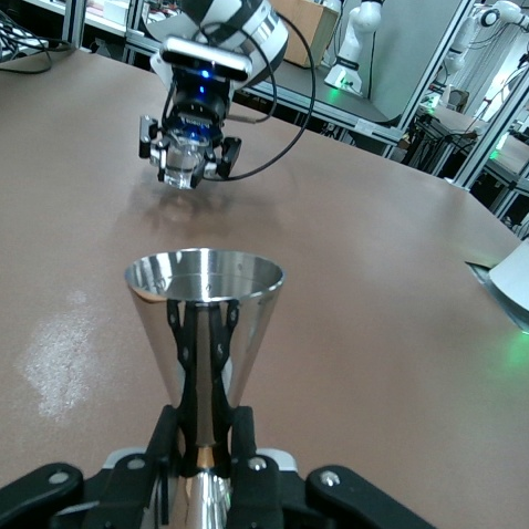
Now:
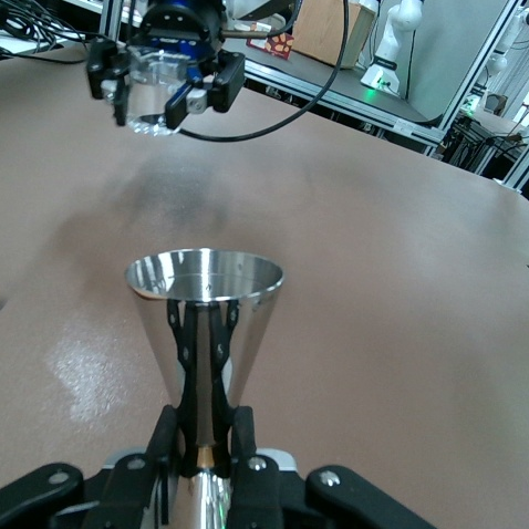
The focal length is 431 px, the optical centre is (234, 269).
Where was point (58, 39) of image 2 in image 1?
[20, 47]
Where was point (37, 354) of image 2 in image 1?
[7, 360]
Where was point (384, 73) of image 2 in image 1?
[347, 73]
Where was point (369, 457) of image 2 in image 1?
[300, 437]
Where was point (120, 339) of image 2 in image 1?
[82, 343]
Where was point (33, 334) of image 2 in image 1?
[4, 342]
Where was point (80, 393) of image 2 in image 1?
[47, 392]
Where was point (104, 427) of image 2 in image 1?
[68, 420]
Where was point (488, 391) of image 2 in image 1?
[413, 377]
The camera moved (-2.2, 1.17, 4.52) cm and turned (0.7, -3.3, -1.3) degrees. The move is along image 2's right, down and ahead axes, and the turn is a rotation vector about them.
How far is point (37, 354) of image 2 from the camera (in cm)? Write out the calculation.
Match in image 1: (7, 360)
Lens distortion: small
Without the rotation = (7, 360) rotated by (-0.7, 3.3, 1.3) degrees = (35, 358)
Parallax in y = 358 - 354 = 4 px, too small to triangulate
Depth by eye: about 26.4 cm
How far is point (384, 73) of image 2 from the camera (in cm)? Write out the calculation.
Match in image 1: (347, 73)
Lens distortion: small
Without the rotation = (347, 73) rotated by (-0.7, 3.3, 1.3) degrees = (378, 79)
Parallax in x = 378 - 384 = -6 px, too small to triangulate
Depth by eye: about 225.4 cm
